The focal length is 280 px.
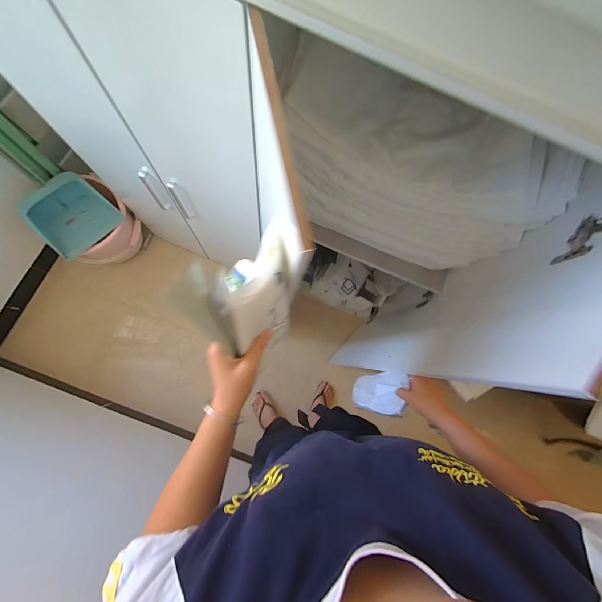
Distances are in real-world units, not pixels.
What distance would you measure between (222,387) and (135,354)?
3.897ft

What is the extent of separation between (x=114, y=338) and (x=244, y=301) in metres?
1.371

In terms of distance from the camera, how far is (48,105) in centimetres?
74.4

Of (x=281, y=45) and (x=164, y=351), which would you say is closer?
(x=281, y=45)

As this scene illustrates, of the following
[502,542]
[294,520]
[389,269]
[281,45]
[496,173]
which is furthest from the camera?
[389,269]

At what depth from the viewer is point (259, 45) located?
0.294 metres

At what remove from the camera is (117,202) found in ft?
3.837

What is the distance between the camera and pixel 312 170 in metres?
0.651

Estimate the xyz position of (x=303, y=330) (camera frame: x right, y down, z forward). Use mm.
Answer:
(15, 156, 1483)

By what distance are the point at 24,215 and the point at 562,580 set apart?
63.00 inches

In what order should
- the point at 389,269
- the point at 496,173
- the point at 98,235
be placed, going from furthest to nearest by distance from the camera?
the point at 98,235, the point at 389,269, the point at 496,173

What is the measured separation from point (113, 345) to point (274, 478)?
138.0cm

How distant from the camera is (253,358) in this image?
39.7 centimetres

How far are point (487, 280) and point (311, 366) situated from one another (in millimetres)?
951

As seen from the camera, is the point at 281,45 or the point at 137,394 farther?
the point at 137,394

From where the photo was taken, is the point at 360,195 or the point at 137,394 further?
the point at 137,394

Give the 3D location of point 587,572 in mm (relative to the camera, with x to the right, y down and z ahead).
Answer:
(177, 167, 172)

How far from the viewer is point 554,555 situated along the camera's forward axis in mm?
174

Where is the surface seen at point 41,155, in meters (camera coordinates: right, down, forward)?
(-1.024, -0.575, 1.100)

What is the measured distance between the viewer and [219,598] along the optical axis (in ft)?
0.599

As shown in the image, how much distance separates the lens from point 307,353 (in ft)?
4.855

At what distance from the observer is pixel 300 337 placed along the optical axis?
1482mm

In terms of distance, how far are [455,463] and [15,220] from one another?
184.7 cm
